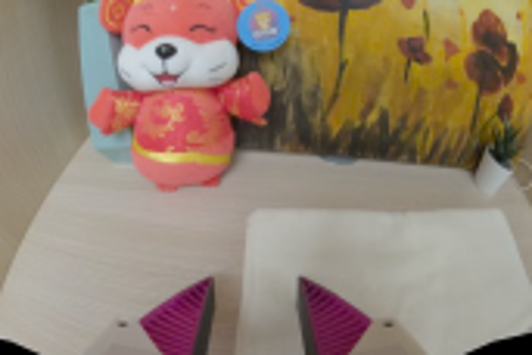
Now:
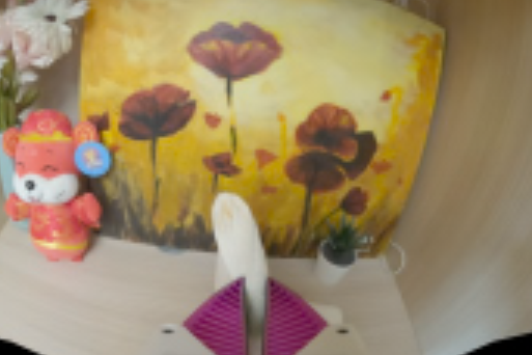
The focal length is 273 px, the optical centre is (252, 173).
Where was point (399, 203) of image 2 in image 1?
[529, 118]
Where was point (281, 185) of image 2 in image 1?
[461, 80]
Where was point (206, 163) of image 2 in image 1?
[401, 46]
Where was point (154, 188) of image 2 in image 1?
[337, 73]
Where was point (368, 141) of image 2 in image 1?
[514, 52]
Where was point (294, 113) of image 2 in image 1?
[469, 11]
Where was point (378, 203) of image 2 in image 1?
[518, 114]
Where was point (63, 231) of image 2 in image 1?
[206, 133]
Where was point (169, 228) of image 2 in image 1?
[347, 129]
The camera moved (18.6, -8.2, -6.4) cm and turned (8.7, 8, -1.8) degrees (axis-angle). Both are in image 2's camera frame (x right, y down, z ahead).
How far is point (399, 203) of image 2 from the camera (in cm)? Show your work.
Match in image 1: (529, 118)
Lens distortion: too large to triangulate
Depth ≈ 38.0 cm
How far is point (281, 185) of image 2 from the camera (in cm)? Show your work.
Match in image 1: (461, 80)
Lens distortion: too large to triangulate
Depth ≈ 35.9 cm
